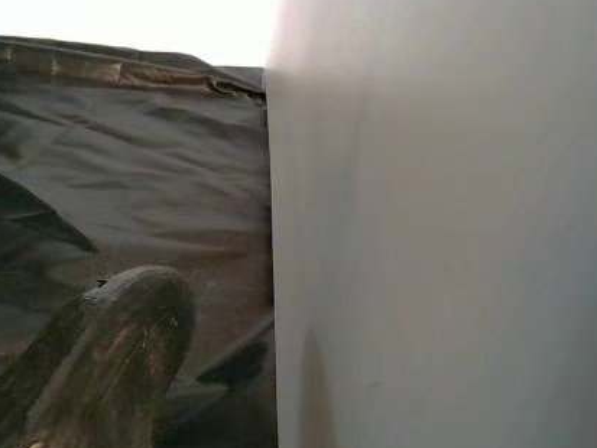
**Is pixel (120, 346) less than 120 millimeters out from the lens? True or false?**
true

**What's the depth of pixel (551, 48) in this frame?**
roughly 62 millimeters

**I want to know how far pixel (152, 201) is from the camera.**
roughly 279 millimeters

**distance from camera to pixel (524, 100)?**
roughly 66 millimeters

